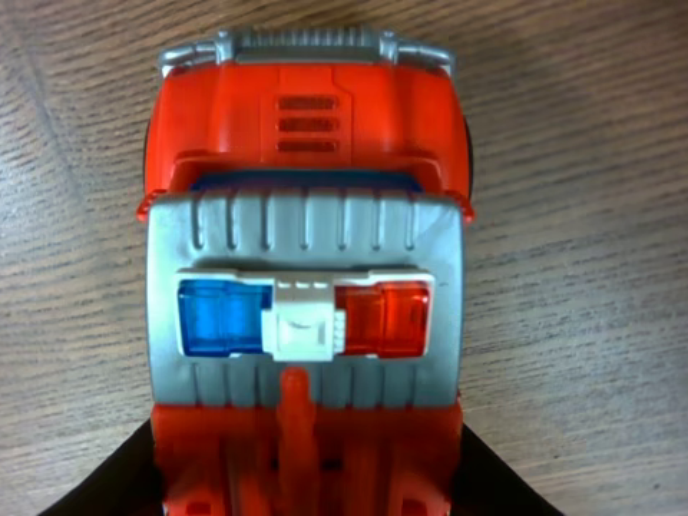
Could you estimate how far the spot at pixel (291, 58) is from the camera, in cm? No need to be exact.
Its depth is about 7 cm.
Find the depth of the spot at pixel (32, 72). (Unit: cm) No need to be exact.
Approximately 11 cm.
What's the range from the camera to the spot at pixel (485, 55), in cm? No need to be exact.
The spot at pixel (485, 55) sits about 11 cm away.
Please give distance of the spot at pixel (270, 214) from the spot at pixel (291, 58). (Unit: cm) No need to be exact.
Just about 3 cm.
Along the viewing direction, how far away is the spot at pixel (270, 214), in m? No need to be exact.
Roughly 0.06 m.
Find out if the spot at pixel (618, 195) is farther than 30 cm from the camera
No.
